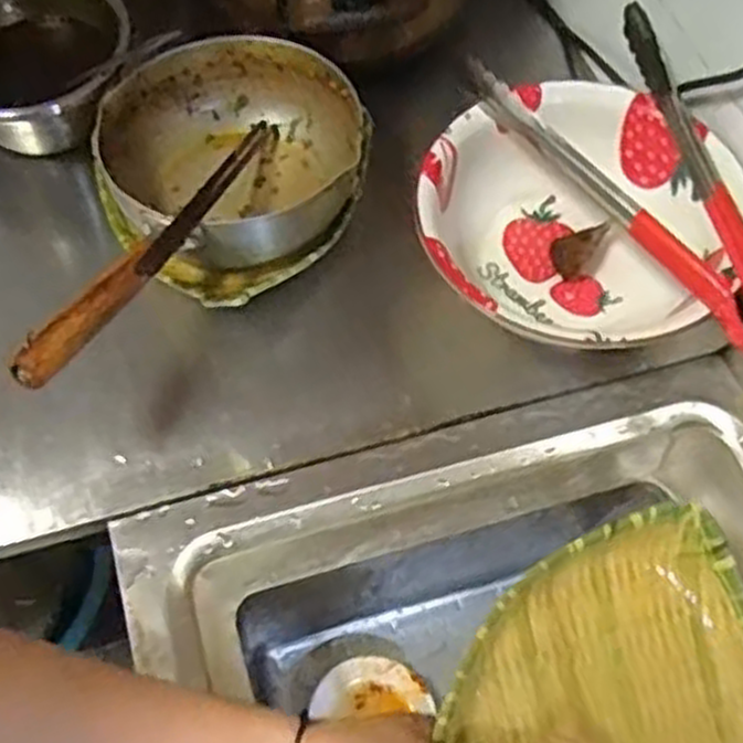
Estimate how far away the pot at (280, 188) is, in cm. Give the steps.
Opposite edges: (91, 153), (370, 153)
Real size ~ 22.3 cm
Size in pixels = 370 - 91 = 279 px
Focal length ~ 890 px
Distance from the camera = focal length * real size / size in pixels = 890 * 22.3 / 279 = 71.1 cm
